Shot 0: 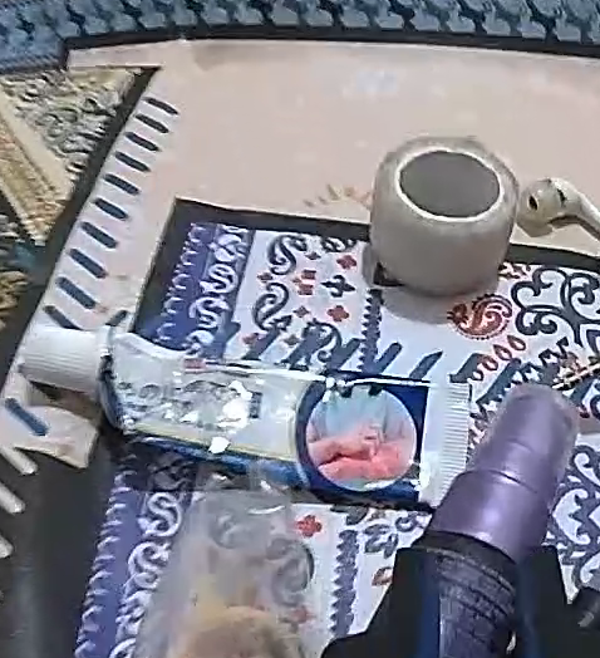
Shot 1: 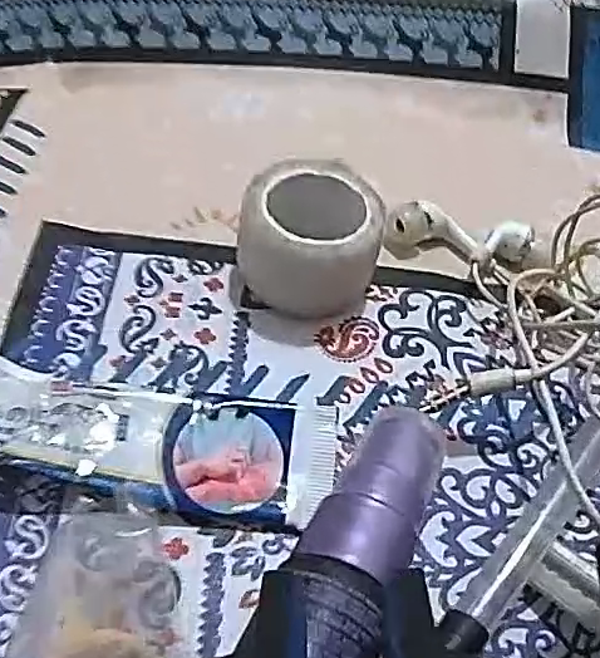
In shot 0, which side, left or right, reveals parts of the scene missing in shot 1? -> left
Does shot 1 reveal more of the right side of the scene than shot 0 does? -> yes
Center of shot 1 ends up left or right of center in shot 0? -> right
